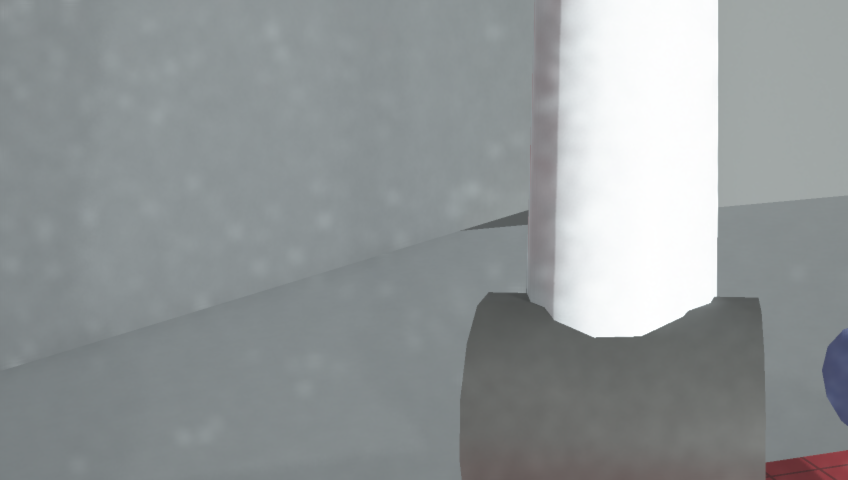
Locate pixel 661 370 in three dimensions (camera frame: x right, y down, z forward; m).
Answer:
(0.068, 0.037, 0.284)

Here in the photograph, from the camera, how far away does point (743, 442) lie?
273mm

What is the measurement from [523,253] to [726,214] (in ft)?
4.22

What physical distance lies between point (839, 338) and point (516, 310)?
26.4 centimetres

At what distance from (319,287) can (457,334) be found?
893 millimetres

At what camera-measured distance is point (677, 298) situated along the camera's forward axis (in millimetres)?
297

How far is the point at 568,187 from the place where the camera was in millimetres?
308

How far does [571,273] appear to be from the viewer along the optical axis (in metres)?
0.30

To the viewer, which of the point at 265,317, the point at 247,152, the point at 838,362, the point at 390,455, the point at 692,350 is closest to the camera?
the point at 692,350

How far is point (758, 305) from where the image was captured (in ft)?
0.99

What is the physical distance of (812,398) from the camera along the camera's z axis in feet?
8.19

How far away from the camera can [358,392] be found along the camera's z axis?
2.70 meters

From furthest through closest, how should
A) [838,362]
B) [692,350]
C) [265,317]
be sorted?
[265,317]
[838,362]
[692,350]

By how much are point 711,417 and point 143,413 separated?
2526 millimetres

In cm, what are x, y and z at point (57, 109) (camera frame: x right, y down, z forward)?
(-115.8, -41.2, 313.3)

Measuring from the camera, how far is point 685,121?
0.30m

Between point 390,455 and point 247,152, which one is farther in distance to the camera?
point 247,152

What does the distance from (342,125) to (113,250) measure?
1.21 metres

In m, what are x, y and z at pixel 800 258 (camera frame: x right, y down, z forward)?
(1.512, 0.074, 3.982)

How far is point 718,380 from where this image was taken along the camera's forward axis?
279 millimetres

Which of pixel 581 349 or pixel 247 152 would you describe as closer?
pixel 581 349

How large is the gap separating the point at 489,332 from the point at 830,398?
28.5 centimetres

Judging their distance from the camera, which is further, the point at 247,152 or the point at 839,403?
the point at 247,152
